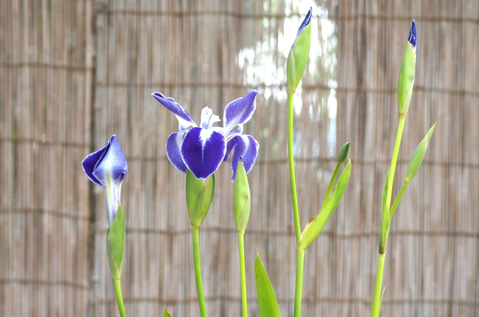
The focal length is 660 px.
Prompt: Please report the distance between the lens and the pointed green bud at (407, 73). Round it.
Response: Maybe 23 inches.

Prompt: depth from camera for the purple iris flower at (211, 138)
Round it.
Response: I'd estimate 23 inches.

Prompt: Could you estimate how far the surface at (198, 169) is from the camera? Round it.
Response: Approximately 23 inches.

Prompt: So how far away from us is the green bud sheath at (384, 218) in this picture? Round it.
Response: Approximately 24 inches.

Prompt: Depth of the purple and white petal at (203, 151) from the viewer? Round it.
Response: 23 inches or so.

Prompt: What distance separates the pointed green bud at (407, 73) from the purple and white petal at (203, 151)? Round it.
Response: Estimated: 8 inches.

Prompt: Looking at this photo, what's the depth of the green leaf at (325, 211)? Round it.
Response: 24 inches.

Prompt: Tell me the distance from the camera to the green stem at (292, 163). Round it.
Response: 24 inches, roughly.

